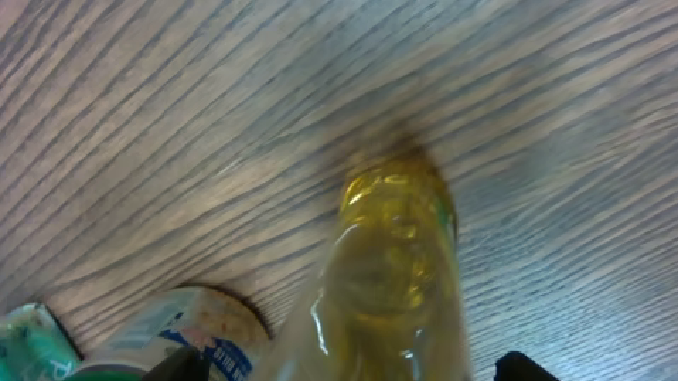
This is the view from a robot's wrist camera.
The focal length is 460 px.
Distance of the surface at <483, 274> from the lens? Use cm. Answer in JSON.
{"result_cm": 18.3}
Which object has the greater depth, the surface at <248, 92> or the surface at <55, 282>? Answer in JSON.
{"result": "surface at <55, 282>"}
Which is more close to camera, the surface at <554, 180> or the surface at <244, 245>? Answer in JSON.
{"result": "surface at <554, 180>"}
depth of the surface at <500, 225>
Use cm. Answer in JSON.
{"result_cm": 17.6}
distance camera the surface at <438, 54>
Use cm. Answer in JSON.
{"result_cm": 16.4}
